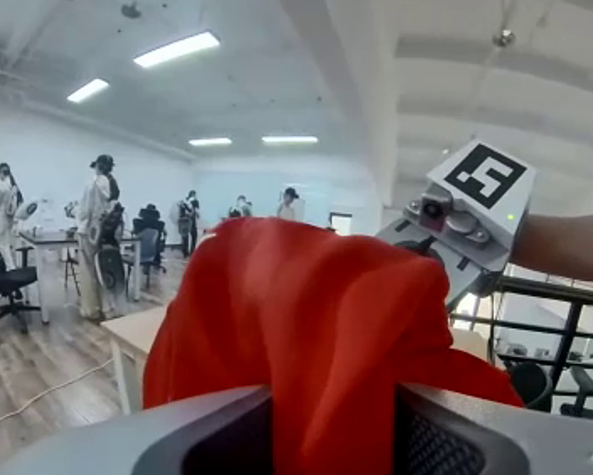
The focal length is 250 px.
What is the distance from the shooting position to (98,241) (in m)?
2.25

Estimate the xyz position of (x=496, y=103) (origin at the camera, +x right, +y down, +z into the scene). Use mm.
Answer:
(3300, -2379, 3303)

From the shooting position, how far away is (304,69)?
3.83 metres

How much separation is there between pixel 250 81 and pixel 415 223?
5133 millimetres

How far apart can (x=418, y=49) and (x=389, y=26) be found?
1.957 ft

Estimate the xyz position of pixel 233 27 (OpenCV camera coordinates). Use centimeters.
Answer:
(-95.0, -290.2, 302.0)

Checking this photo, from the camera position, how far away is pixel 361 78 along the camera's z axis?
6.028ft

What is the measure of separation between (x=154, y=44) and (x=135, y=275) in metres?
3.46

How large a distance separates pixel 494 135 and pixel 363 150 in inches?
138.71

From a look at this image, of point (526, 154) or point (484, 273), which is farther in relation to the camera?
point (526, 154)

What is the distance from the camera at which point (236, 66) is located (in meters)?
3.94

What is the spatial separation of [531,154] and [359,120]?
501.3cm

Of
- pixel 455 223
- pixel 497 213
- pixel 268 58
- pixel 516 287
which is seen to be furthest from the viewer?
pixel 268 58

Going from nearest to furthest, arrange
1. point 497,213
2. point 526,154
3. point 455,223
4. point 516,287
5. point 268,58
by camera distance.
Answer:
point 497,213 < point 455,223 < point 516,287 < point 268,58 < point 526,154

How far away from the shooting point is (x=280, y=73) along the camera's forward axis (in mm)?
4004

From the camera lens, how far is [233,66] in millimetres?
3934

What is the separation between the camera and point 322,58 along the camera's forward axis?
1.45m

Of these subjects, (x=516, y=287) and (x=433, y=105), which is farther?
(x=433, y=105)

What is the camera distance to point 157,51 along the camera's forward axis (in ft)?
8.11

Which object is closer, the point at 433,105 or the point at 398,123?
the point at 433,105

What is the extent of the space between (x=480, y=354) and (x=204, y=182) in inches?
246.01

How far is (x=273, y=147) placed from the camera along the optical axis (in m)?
6.11

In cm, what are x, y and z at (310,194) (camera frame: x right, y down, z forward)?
(32.4, -101.2, 594.7)
